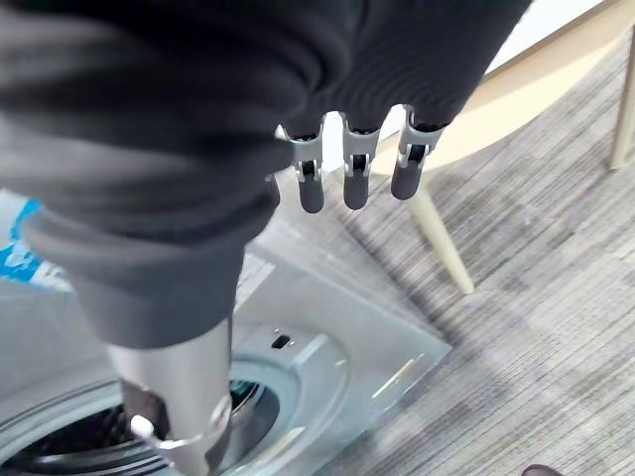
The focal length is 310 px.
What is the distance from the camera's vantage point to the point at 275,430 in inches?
15.19

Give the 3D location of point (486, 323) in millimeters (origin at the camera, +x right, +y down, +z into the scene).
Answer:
(315, 121, 537)

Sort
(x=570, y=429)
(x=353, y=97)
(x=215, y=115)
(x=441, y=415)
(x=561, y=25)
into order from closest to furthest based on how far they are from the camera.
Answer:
(x=215, y=115), (x=353, y=97), (x=561, y=25), (x=570, y=429), (x=441, y=415)

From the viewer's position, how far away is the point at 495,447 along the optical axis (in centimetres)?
47.1

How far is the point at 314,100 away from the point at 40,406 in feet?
0.840

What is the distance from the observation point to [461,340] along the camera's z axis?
549 millimetres

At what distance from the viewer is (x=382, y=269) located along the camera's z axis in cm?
68.7

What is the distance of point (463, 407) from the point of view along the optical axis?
1.682ft

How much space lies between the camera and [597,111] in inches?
22.09

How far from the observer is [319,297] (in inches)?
10.39

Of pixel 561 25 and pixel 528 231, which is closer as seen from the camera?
pixel 561 25

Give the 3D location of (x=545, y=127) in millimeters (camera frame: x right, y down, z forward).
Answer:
(468, -242, 604)

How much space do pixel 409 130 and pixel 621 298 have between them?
1.790 feet

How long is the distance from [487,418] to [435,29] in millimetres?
584

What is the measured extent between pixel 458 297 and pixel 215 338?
1.958 feet

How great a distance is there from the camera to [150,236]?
5.1 cm

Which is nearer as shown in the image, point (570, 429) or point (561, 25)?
point (561, 25)

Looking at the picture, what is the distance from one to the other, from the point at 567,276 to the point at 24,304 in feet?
2.150

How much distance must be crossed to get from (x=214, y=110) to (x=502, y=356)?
0.600 metres

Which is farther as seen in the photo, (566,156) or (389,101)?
(566,156)

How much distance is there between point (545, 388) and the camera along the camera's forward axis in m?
0.464

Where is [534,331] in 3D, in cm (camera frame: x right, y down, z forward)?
(36.6, 12.4, 49.6)

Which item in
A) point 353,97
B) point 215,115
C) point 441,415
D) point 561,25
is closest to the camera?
point 215,115
